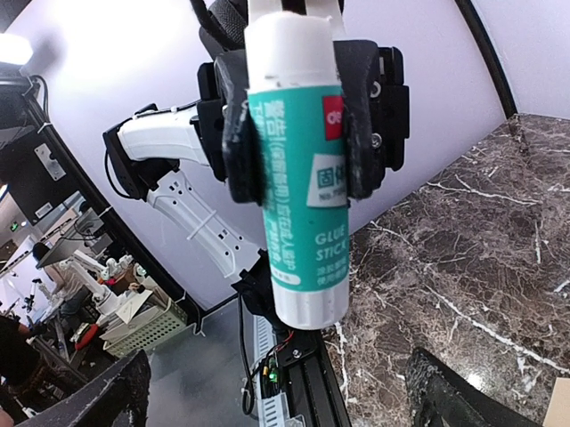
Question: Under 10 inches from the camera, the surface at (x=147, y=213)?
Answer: Nope.

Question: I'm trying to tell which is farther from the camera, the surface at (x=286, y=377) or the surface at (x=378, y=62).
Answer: The surface at (x=286, y=377).

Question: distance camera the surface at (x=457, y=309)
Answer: 13.6 inches.

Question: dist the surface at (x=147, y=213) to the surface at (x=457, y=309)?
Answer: 24.8 inches.

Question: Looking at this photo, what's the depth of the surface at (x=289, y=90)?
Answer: 2.4 inches.

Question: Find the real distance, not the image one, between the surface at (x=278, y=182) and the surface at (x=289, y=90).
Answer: 0.8 inches.

